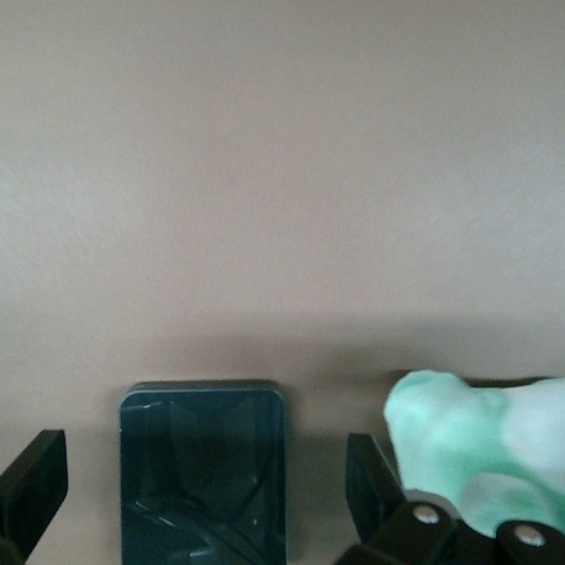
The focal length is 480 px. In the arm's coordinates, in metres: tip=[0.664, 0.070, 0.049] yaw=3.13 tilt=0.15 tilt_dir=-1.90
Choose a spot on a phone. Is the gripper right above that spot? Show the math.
Phone: pixel (204, 454)
Where the gripper would land: (212, 411)
Error right in the image: about -0.004 m
Error up in the image: about -0.018 m
Image right, in the arm's axes = (cos(yaw), sin(yaw)) = (cos(3.13), sin(3.13)) = (-1.000, 0.012)
Image up, in the arm's axes = (-sin(yaw), cos(yaw)) = (-0.012, -1.000)
Move = error right * image right + error up * image up = -0.004 * (-1.000, 0.012) + (-0.018) * (-0.012, -1.000) = (0.004, 0.018) m
Goal = tip + move = (0.664, 0.070) + (0.004, 0.018) = (0.668, 0.088) m
Length of the move = sqrt(0.004^2 + 0.018^2) = 0.018 m
Lined up (within 0.02 m)? 0.018 < 0.02, so yes
